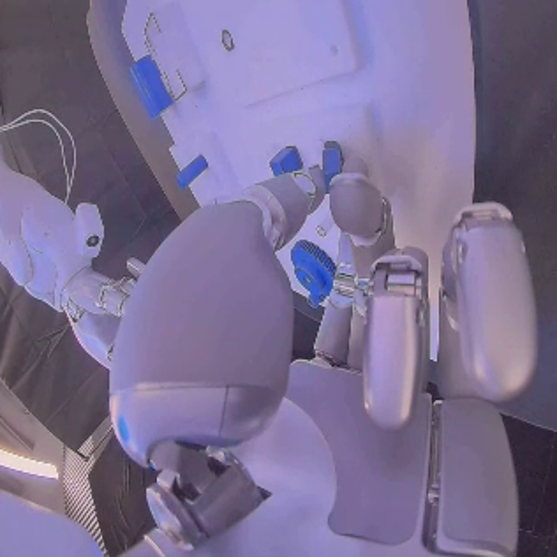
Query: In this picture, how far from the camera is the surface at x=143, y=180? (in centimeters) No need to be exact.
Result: 105
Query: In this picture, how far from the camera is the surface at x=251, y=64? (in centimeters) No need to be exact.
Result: 13
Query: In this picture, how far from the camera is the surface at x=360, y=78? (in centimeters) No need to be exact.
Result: 9
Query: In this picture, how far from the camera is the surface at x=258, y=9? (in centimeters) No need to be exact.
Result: 10
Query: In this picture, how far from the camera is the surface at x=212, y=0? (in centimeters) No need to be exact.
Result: 11
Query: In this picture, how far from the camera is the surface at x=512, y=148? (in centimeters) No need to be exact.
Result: 7
